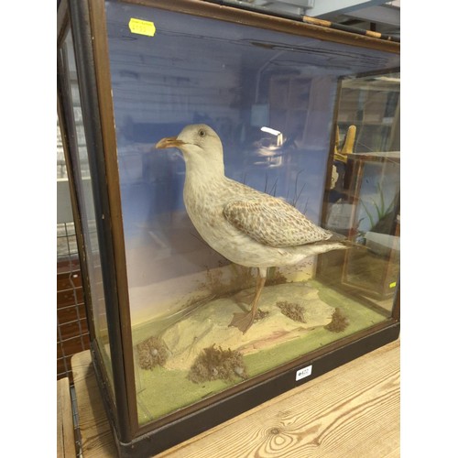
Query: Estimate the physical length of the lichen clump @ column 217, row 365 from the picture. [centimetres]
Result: I make the lichen clump @ column 217, row 365 about 10.4 centimetres.
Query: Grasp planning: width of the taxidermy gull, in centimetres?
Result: Just about 15.3 centimetres.
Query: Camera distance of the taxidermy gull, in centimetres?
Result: The taxidermy gull sits about 94.3 centimetres away.
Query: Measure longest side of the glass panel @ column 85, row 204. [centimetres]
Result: I'd put the glass panel @ column 85, row 204 at 60.1 centimetres.
